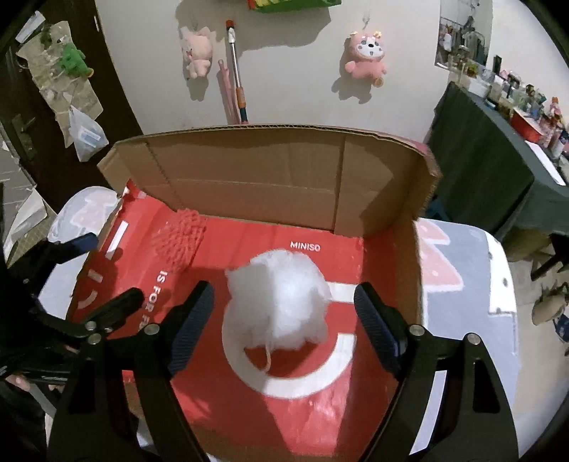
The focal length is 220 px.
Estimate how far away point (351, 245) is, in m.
0.251
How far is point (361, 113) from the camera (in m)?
0.936
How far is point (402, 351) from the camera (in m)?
0.064
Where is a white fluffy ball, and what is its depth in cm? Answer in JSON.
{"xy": [281, 295], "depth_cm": 16.5}
